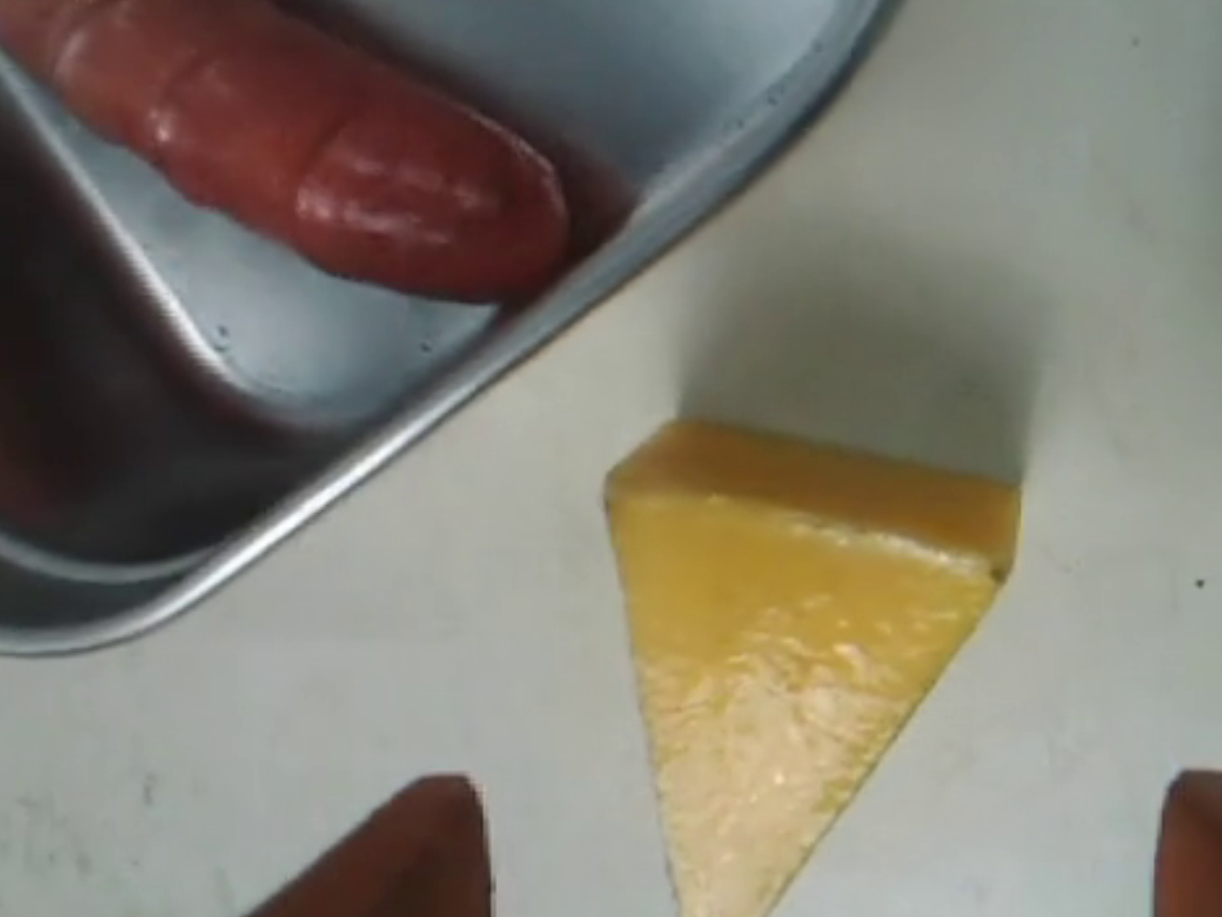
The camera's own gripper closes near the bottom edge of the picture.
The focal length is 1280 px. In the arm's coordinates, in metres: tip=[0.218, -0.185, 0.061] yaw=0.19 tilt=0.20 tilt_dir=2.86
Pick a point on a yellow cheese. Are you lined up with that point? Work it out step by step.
Yellow cheese: at (797, 643)
Spot straight below the gripper: (869, 729)
Offset right in the image ≈ -0.008 m
Offset up in the image ≈ 0.010 m
Image right, in the arm's axes = (cos(yaw), sin(yaw)) = (cos(0.19), sin(0.19)) = (0.982, 0.189)
Image up, in the arm's axes = (-sin(yaw), cos(yaw)) = (-0.189, 0.982)
Move = offset right × image right + offset up × image up = -0.008 × (0.982, 0.189) + 0.010 × (-0.189, 0.982) = (-0.010, 0.008) m
New position = tip + move = (0.218, -0.185) + (-0.010, 0.008) = (0.208, -0.177) m
Distance to move = √((-0.010)² + 0.008²) = 0.013 m
Lined up (within 0.02 m)? 0.013 < 0.02, so yes
